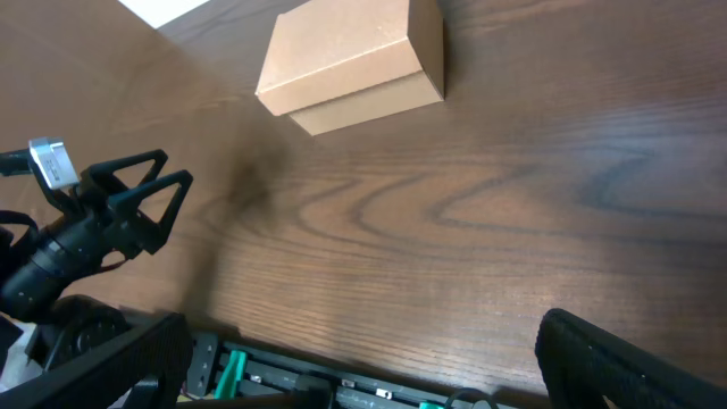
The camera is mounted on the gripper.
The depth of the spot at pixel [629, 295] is 0.270m.
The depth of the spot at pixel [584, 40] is 0.359m.
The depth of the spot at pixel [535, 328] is 0.295m.
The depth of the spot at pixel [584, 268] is 0.291m.
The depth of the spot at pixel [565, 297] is 0.292m.
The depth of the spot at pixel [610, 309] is 0.274m.
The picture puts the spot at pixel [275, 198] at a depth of 0.512m.
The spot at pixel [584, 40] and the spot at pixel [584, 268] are 0.227m apart.
